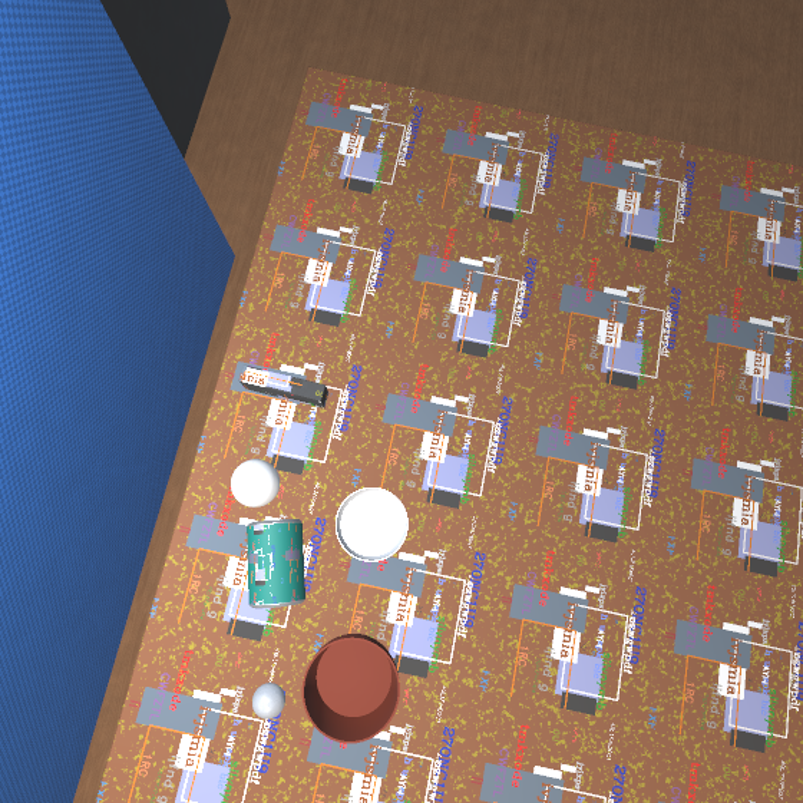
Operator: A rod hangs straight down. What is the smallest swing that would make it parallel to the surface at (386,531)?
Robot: 90°
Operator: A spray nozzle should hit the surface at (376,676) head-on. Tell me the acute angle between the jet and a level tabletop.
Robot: 90°
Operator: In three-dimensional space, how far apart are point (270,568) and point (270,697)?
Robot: 165 mm
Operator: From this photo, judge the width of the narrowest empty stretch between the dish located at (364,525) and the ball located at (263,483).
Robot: 87 mm
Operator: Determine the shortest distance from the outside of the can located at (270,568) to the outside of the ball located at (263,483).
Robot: 21 mm
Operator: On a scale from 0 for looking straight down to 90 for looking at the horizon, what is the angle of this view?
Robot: 13°
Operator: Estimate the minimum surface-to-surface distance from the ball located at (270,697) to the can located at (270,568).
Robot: 99 mm
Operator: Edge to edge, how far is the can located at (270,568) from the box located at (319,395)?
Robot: 165 mm
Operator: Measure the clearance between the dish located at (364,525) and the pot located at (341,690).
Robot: 94 mm
